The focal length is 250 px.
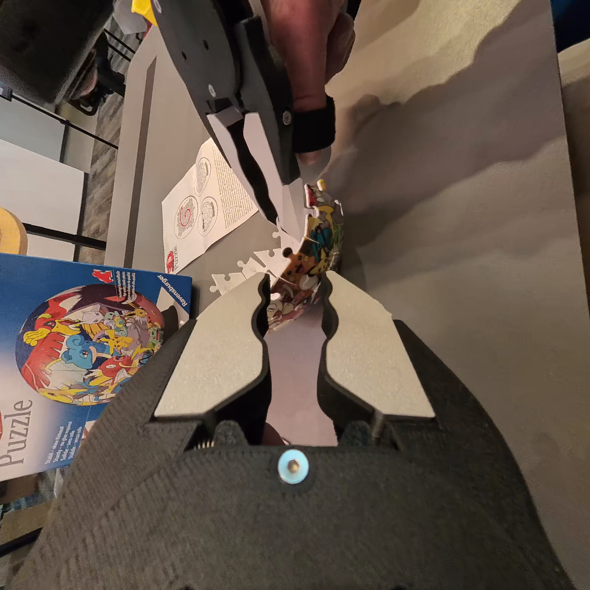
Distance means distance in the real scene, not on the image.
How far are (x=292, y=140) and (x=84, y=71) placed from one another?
0.320 feet

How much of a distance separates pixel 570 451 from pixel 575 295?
0.233 ft

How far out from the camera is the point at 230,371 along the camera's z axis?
0.073 meters

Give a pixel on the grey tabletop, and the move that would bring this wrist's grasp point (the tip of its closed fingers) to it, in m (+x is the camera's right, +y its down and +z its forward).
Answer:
(447,287), offset (0.091, 0.006, 0.006)

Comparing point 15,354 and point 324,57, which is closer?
point 324,57

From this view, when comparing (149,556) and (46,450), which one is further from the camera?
(46,450)

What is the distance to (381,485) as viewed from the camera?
0.152ft

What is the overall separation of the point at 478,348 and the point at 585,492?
68mm

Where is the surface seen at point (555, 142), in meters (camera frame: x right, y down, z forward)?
(0.133, -0.078, 0.127)

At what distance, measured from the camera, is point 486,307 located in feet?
0.447

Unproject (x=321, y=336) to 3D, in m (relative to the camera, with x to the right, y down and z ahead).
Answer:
(0.022, 0.033, 0.199)

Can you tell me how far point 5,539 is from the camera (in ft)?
7.562

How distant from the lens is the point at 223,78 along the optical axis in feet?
0.417

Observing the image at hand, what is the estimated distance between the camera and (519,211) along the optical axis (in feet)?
0.434

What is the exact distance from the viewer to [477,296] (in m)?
0.139

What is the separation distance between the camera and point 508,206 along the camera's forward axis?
0.444 ft

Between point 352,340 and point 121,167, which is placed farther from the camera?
point 121,167

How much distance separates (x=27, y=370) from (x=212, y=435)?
26.6 cm
